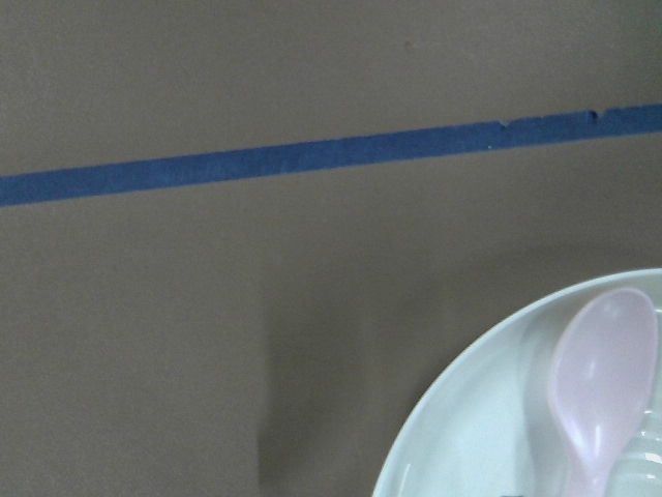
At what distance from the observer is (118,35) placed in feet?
0.516

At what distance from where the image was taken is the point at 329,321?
160 mm

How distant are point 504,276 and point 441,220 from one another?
29 millimetres

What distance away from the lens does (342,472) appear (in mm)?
160

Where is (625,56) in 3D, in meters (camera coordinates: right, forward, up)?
(0.099, 0.162, 0.066)

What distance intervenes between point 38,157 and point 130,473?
10.8 centimetres

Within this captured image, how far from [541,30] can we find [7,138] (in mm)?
180

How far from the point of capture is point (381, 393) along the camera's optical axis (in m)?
0.160

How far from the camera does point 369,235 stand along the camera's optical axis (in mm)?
160

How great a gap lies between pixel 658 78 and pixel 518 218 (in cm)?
6.8

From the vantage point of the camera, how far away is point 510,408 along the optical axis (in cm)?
15.4

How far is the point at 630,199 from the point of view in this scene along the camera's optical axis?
16.2cm

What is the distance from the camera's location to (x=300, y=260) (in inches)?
6.27

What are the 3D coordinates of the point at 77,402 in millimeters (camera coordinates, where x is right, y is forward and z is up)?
(-83, 157, -49)

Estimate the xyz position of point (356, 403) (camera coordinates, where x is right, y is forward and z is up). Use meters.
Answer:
(0.008, 0.160, -0.050)

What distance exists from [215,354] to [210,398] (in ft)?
0.047

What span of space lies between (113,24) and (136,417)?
0.129 m

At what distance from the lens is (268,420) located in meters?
0.159
